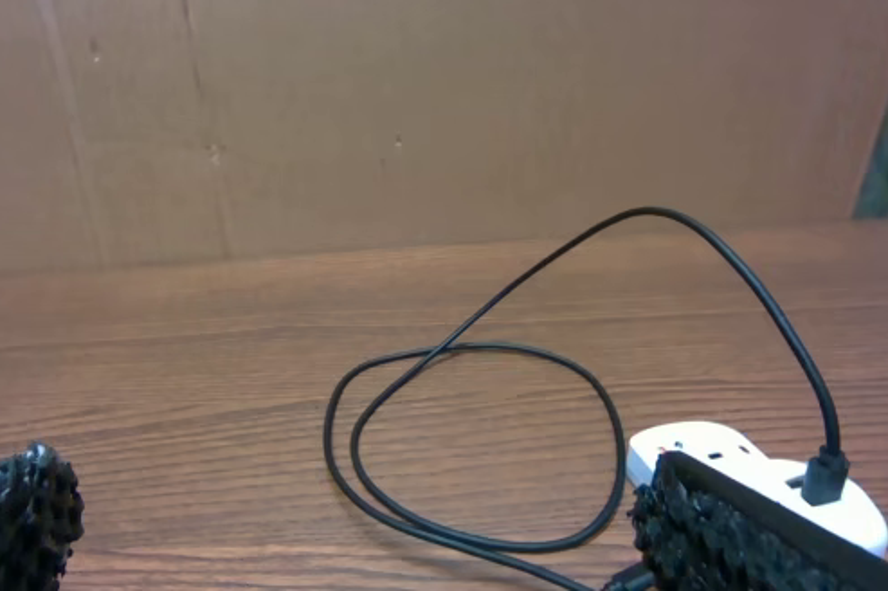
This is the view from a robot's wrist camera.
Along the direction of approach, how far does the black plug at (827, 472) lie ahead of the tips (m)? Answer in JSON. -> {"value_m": 0.105}
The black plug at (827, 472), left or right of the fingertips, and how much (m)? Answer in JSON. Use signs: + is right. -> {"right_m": 0.183}
